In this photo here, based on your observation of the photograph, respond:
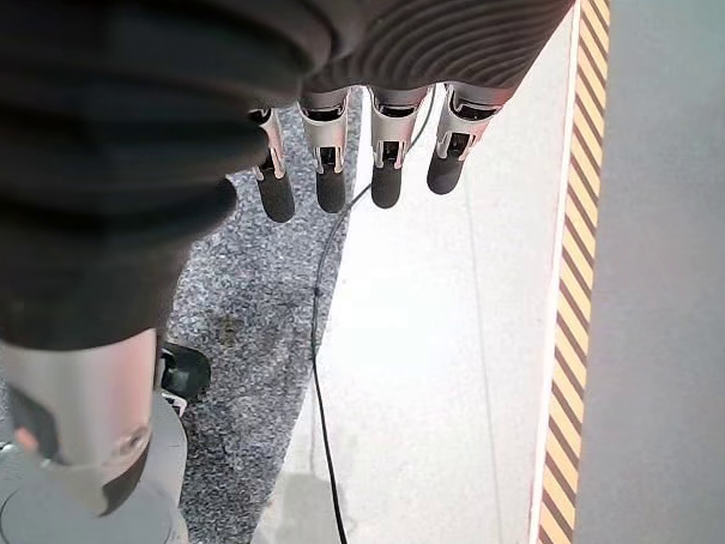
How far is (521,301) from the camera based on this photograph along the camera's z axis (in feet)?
2.38

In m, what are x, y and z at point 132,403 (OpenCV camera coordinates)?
(-0.041, 0.023, 0.066)

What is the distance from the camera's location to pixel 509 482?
2.232 feet

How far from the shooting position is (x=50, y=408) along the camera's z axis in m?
0.06

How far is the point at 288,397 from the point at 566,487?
589mm

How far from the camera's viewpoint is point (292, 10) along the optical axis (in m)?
0.06

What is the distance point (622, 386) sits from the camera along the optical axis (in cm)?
81.2

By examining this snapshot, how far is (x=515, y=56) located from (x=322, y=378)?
50.7 cm

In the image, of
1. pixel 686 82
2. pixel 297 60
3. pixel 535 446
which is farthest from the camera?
pixel 686 82

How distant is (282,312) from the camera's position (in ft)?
1.74

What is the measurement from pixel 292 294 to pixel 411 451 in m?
0.32

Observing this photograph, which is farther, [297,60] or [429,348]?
[429,348]

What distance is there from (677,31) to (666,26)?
1.64 inches

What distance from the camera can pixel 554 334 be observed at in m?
0.75

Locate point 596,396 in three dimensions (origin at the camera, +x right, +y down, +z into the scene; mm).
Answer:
(477, 254, 783)

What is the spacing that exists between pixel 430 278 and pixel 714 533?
3.173 feet

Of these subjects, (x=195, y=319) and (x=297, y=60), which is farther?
(x=195, y=319)

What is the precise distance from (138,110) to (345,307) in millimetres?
533

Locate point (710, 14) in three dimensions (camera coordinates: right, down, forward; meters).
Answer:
(0.940, -0.696, 1.063)

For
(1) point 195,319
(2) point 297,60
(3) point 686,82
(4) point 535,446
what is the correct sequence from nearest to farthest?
(2) point 297,60 < (1) point 195,319 < (4) point 535,446 < (3) point 686,82

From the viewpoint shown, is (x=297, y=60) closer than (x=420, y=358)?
Yes

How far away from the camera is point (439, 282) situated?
651mm

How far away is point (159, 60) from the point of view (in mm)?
45
